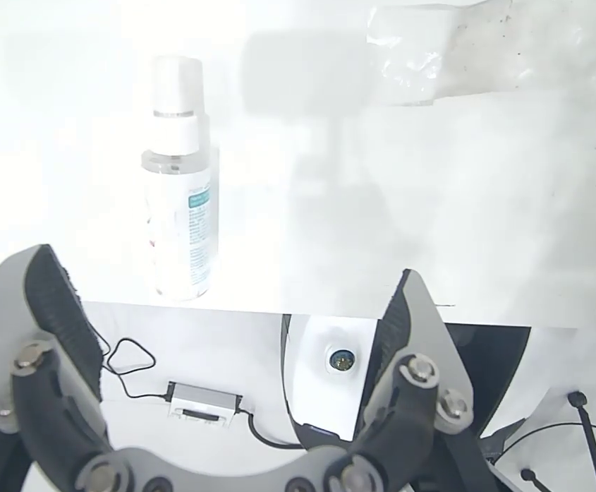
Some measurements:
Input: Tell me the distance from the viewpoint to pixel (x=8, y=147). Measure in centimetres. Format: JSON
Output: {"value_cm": 18.5}
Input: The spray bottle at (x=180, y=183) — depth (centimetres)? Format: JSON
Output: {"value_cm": 17.6}
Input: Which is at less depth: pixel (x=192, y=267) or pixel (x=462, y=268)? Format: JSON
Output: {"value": "pixel (x=192, y=267)"}
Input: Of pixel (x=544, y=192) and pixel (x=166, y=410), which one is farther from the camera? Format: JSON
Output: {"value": "pixel (x=166, y=410)"}
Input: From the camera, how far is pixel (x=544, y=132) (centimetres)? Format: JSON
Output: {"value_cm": 22.2}
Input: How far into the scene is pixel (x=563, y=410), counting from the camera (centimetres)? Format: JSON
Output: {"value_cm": 147.1}
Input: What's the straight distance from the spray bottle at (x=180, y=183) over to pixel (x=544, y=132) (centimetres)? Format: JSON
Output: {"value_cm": 21.6}
